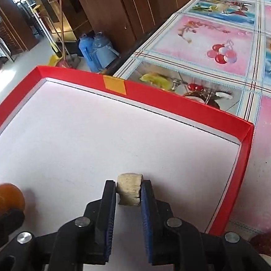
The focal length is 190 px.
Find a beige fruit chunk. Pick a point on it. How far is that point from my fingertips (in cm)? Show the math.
Where the fingertips would meet: pixel (128, 191), depth ≈ 12.9 cm
Beige fruit chunk: pixel (129, 189), depth ≈ 12.2 cm
Forward = object depth − fingertip depth = 12.2 − 12.9 = -0.7 cm
Right of the fingertips ≈ 0.1 cm
Down from the fingertips ≈ -0.3 cm
Distance = √(forward² + right² + down²) = √((-0.7)² + 0.1² + (-0.3)²) = 0.8 cm
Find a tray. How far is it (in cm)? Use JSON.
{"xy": [178, 104], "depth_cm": 14.3}
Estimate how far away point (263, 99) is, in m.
0.151
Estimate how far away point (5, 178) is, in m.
0.172
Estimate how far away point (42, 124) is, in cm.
19.8
